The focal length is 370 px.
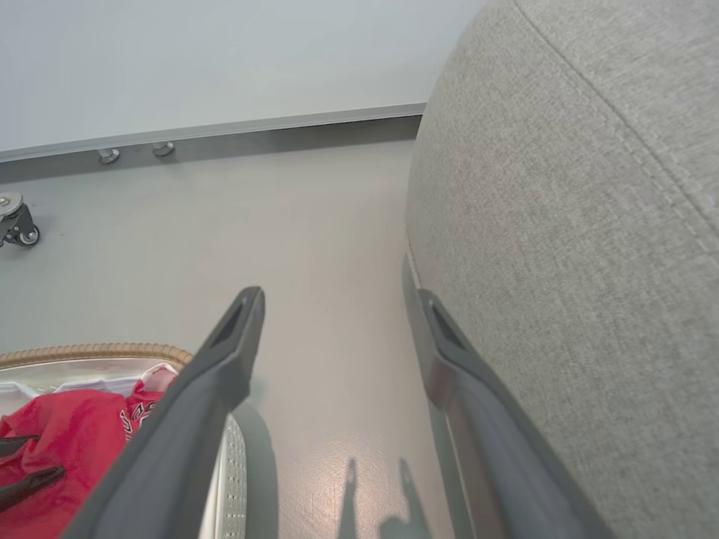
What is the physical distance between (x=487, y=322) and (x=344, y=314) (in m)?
0.276

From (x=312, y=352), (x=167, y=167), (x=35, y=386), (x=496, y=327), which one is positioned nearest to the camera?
(x=496, y=327)

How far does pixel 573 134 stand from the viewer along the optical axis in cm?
16.2

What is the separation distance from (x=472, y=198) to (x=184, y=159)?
599 mm

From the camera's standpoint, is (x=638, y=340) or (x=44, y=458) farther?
(x=44, y=458)

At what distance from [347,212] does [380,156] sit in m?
0.139

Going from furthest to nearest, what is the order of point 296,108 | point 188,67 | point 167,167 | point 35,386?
1. point 167,167
2. point 296,108
3. point 188,67
4. point 35,386

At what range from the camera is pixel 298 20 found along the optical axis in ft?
1.513

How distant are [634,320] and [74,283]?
62.7cm

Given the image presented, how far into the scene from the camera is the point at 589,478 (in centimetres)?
13.5

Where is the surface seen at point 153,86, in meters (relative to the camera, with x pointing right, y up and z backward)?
(-0.300, 0.268, -0.501)

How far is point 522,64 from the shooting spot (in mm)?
195

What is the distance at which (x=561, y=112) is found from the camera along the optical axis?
169mm

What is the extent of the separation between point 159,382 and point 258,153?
472 millimetres

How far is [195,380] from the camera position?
72 millimetres

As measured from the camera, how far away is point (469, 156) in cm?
21.8

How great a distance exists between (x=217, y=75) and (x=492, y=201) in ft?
1.564

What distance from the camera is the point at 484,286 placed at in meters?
0.199

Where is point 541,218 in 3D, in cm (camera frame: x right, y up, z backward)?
(7.8, 2.2, -16.5)

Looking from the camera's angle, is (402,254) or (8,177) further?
(8,177)

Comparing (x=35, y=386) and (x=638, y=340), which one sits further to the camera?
(x=35, y=386)

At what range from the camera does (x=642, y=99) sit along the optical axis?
14.7 cm

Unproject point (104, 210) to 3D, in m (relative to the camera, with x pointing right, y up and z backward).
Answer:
(-0.430, 0.099, -0.574)
